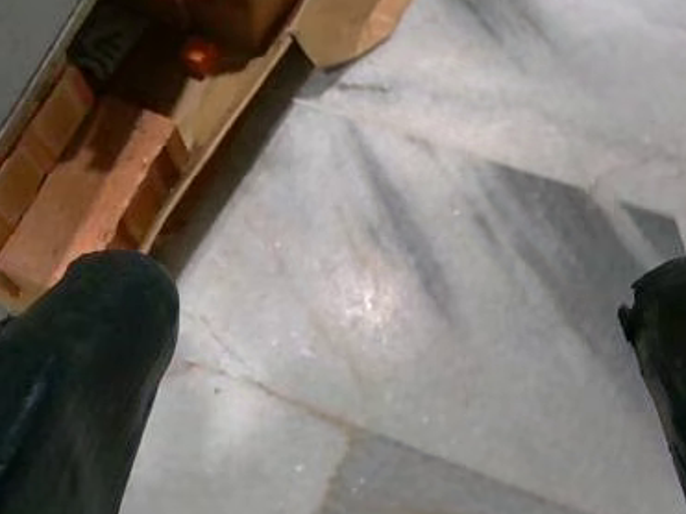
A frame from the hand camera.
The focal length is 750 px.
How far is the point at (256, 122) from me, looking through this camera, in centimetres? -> I'd estimate 81.4 centimetres.
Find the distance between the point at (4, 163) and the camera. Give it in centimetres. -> Roughly 65.0 centimetres.
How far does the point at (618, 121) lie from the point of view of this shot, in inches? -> Maybe 32.0 inches.
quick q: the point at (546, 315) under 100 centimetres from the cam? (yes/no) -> yes
